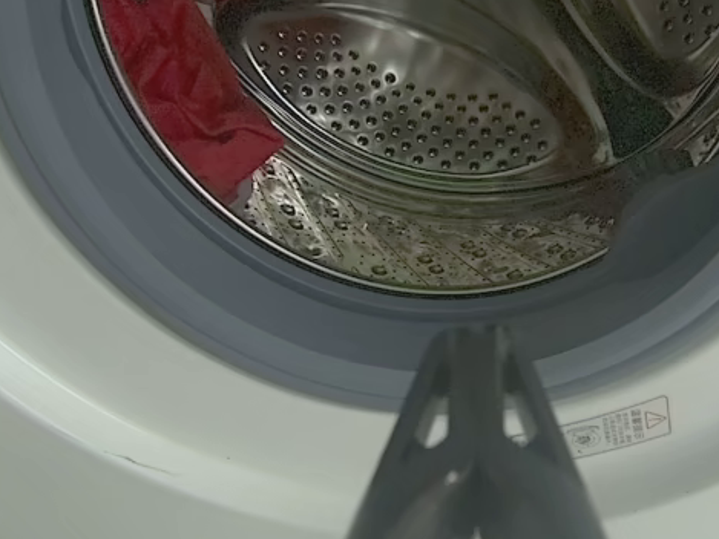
Is the surface at (184, 175) less than 30 centimetres away from where the picture was taken? Answer yes or no. Answer: no
How far is the surface at (28, 198) from where the picture was taken? Answer: It's about 35.0 centimetres away.
The surface at (567, 184) — depth? Answer: About 71.3 centimetres.
How much further from the camera does the surface at (428, 140) appear to be than the surface at (552, 325)? Answer: Roughly 37.6 centimetres.
